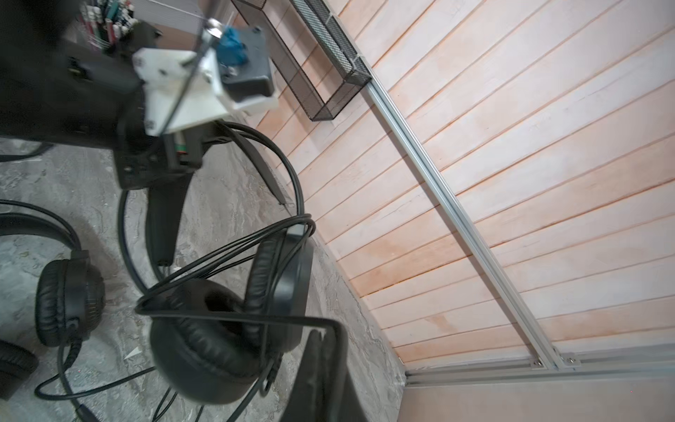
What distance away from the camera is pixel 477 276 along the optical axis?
23.29 inches

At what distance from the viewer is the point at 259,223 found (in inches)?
24.22

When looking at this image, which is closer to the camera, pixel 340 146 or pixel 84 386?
pixel 84 386

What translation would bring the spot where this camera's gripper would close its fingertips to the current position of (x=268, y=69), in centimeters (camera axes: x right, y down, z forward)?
(-3.1, -13.0, 5.2)

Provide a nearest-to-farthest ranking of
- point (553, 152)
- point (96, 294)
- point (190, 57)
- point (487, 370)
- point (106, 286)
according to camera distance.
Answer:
1. point (190, 57)
2. point (96, 294)
3. point (106, 286)
4. point (553, 152)
5. point (487, 370)

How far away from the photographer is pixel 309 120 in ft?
2.250

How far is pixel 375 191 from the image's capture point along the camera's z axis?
655mm

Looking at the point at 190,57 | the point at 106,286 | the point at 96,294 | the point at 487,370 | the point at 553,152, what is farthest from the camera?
the point at 487,370

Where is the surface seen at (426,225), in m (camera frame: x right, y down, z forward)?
(0.276, 0.048, 0.616)

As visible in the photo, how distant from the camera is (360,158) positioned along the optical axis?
2.124 ft

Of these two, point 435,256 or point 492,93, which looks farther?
point 435,256

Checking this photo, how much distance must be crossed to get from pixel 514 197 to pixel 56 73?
678 mm

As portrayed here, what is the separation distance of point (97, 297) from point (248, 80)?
33.3 cm

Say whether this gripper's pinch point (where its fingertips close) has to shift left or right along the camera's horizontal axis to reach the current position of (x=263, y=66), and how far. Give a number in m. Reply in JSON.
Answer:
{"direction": "left", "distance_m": 0.034}

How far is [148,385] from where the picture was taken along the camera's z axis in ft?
1.151

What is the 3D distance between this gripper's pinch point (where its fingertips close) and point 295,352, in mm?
502

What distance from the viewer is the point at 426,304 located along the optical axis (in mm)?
680

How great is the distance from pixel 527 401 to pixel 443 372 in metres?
0.195

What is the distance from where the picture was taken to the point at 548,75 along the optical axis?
432 mm

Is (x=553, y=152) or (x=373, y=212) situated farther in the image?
(x=373, y=212)

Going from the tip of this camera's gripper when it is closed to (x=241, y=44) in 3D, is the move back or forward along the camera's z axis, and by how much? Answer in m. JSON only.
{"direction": "forward", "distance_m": 0.046}

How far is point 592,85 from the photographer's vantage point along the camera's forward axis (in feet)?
1.345

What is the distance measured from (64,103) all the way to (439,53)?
593mm

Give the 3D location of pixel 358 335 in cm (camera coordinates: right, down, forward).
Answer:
(10.6, 34.4, 67.2)

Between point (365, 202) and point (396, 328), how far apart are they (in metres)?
0.400

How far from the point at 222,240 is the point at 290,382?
31.6cm

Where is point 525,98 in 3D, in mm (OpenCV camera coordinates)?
(397, -196, 455)
